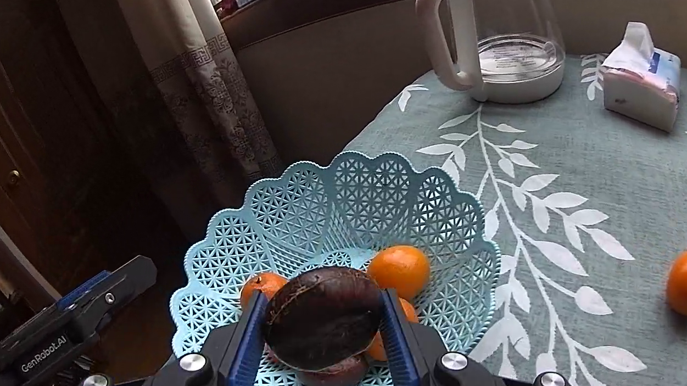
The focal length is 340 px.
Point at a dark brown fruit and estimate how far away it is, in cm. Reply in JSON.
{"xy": [324, 322], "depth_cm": 10.0}
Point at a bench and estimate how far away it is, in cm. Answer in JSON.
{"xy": [574, 157], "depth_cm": 24.2}
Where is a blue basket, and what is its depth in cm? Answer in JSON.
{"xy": [305, 206], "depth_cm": 29.2}
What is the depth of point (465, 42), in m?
0.324
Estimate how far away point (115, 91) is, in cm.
116.0
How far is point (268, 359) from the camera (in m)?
0.218
